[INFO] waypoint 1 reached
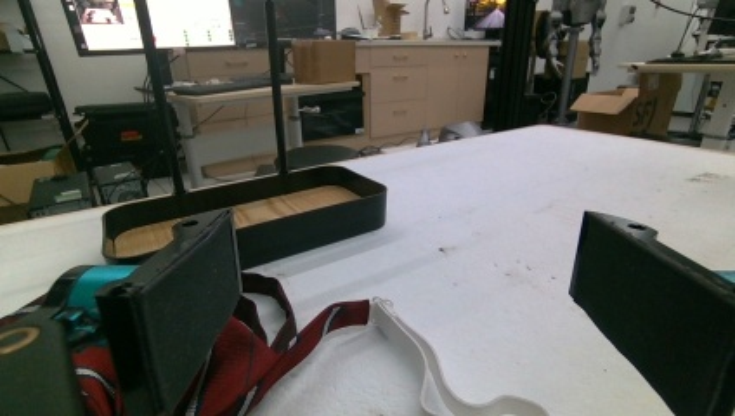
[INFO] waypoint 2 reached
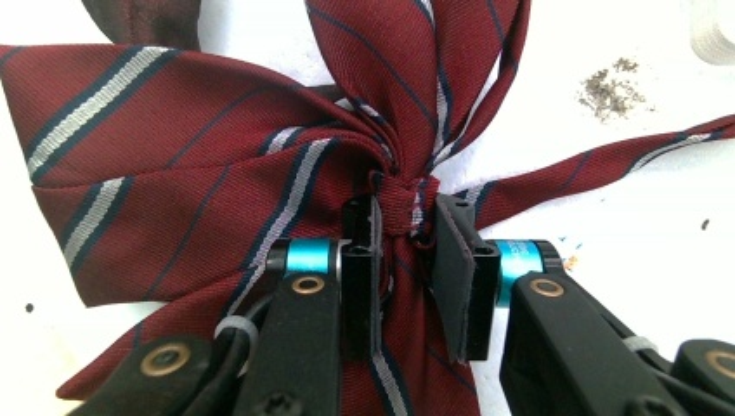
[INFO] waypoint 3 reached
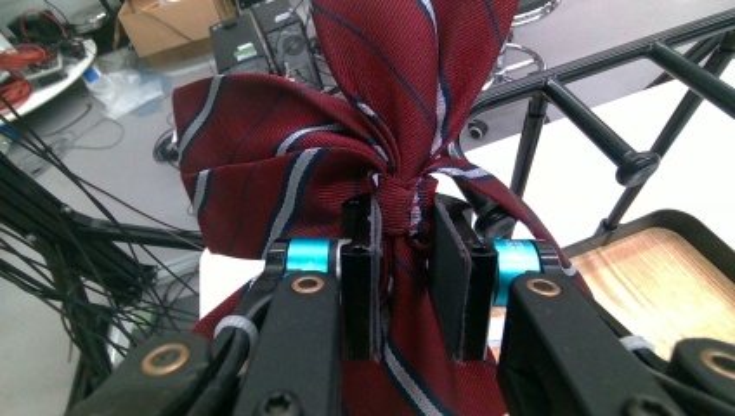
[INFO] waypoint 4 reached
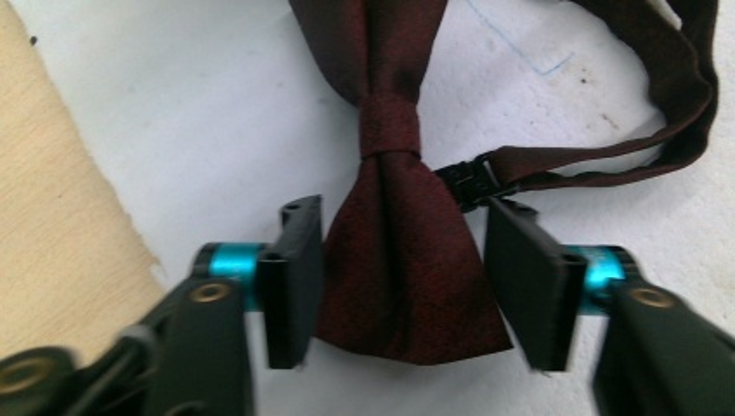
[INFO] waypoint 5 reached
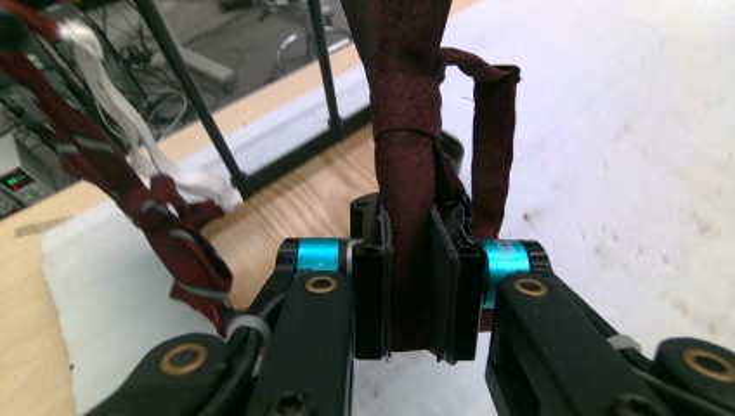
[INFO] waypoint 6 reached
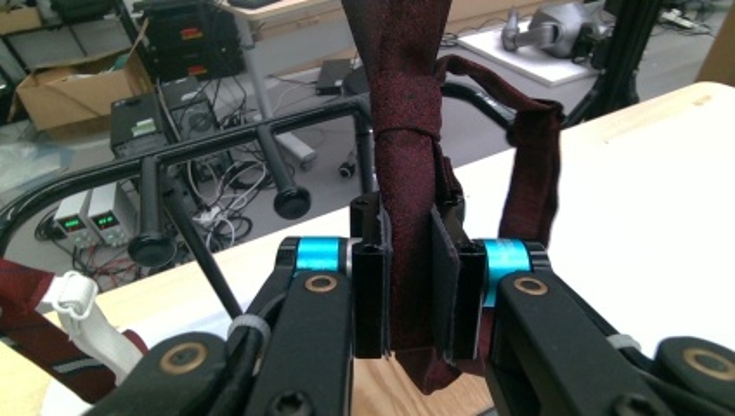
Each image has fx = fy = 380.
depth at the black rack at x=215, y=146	15 centimetres
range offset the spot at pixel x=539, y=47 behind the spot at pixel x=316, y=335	210 centimetres
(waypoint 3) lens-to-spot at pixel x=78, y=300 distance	87 centimetres
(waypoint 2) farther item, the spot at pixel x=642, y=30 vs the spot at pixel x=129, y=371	the spot at pixel x=642, y=30
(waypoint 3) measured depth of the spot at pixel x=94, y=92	202 centimetres
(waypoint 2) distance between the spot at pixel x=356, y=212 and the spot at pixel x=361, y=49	4 centimetres
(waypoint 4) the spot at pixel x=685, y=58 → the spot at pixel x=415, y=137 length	9 centimetres
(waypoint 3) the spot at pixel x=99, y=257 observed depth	98 centimetres
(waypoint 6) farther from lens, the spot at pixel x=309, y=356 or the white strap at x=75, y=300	the white strap at x=75, y=300
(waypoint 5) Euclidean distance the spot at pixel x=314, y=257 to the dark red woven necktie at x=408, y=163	3 centimetres
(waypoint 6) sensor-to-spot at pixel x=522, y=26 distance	237 centimetres
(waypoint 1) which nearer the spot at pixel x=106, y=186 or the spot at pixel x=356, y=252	the spot at pixel x=356, y=252
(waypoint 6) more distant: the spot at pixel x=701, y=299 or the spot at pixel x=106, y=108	the spot at pixel x=106, y=108
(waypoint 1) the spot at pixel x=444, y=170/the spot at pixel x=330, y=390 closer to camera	the spot at pixel x=330, y=390
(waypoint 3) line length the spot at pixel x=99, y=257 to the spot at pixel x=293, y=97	112 centimetres
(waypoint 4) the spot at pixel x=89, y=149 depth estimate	13 centimetres
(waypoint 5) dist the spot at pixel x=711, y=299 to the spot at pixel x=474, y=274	24 centimetres
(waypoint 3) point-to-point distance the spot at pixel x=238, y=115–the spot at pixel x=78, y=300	101 centimetres
